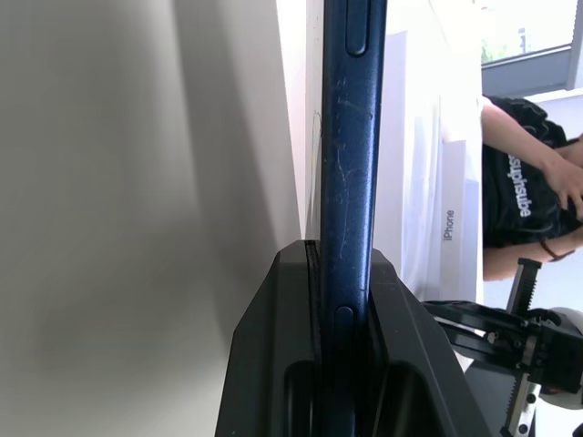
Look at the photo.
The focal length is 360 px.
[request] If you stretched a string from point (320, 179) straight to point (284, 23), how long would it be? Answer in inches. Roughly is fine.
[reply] Estimated: 5 in.
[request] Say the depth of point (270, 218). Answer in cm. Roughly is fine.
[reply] Looks like 14 cm.
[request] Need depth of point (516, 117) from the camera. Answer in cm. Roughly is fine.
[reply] Maybe 94 cm.
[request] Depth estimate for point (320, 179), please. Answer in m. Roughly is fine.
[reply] 0.06 m, roughly.
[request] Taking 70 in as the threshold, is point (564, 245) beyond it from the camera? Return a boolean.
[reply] false
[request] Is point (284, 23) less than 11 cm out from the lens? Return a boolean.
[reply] false
